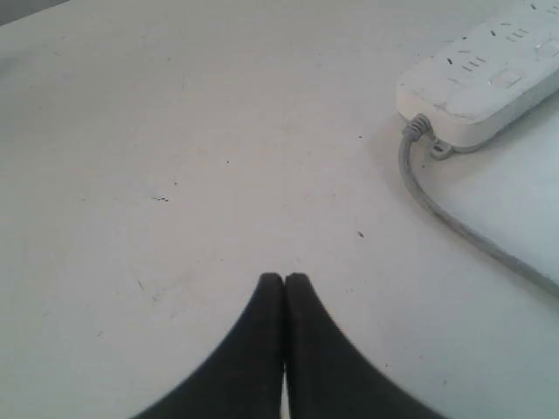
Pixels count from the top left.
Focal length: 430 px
Q: Distance from camera to the point at (368, 267): does it exceed 10 centimeters?
A: Yes
Q: Distance from camera to the point at (80, 379): does it exceed 9.3 centimeters?
A: Yes
Q: Distance from camera to the point at (251, 343): does it exceed 4 centimeters?
A: Yes
Q: Distance from camera to the point at (516, 180): does it exceed 30 centimeters?
A: No
Q: Distance from camera to the point at (162, 299): does it exceed 33 centimeters?
A: No
Q: Distance from camera to the point at (458, 288): does it exceed 30 centimeters?
A: No
